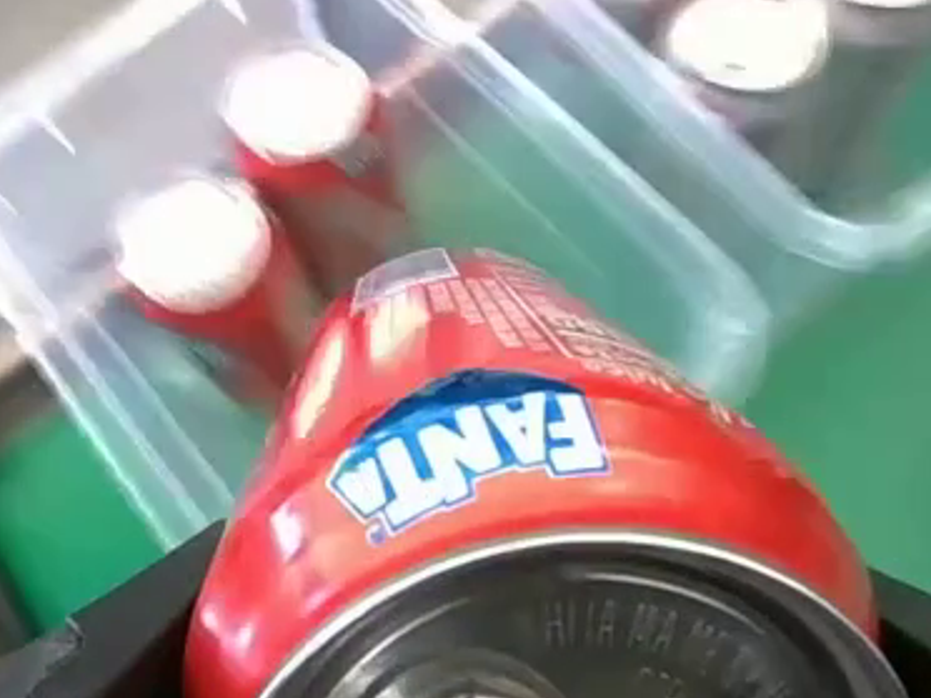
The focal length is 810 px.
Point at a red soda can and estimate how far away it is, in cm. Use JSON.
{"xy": [534, 659], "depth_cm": 6.3}
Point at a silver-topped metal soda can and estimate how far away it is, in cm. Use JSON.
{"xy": [744, 43], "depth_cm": 31.1}
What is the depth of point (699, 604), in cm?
6.2
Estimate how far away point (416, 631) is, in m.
0.061
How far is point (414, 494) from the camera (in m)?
0.065
